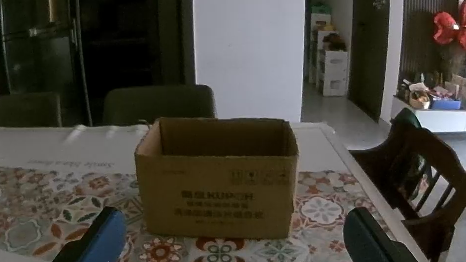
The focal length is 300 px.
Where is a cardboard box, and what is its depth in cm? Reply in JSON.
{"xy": [216, 178], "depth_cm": 41.3}
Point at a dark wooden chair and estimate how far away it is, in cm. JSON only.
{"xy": [420, 178], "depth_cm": 66.0}
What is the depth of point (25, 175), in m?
0.62
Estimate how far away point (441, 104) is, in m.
2.11
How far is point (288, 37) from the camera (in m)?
1.58
